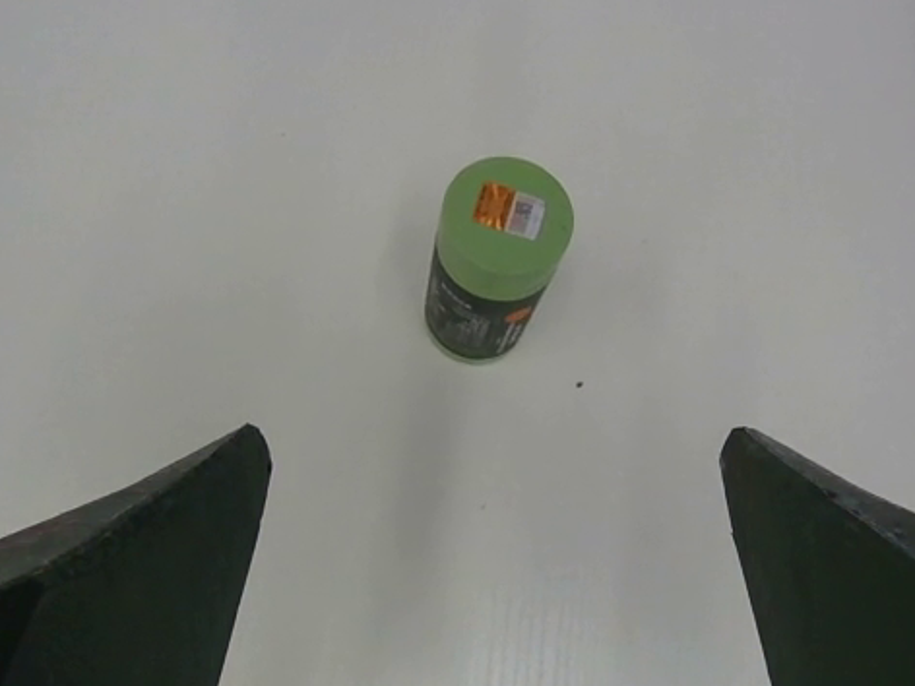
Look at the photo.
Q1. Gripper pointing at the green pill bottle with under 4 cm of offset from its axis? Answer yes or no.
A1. No

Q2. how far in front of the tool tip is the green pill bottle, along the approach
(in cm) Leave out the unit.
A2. 13.1

